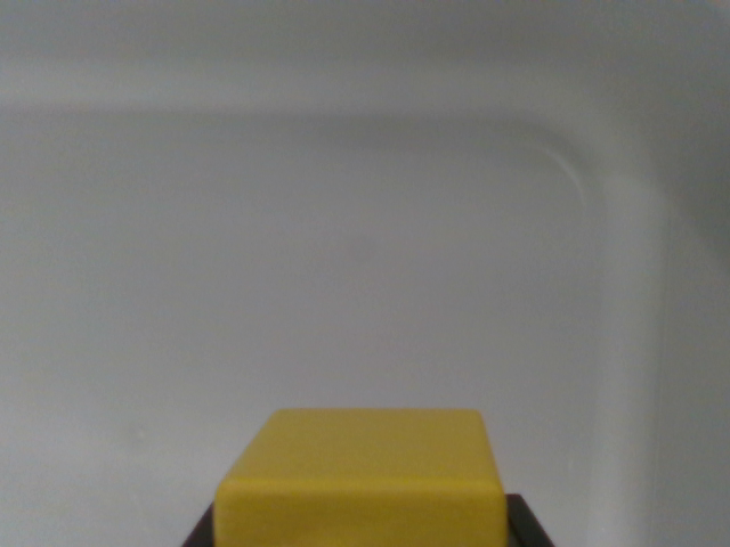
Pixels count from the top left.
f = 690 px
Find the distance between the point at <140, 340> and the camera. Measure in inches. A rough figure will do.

About 14 in from the camera.

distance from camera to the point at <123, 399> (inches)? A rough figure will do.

The depth is 15 in.

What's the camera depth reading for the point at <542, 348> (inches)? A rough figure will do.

About 13 in from the camera.

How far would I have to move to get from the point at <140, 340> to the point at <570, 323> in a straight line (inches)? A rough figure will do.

~9 in

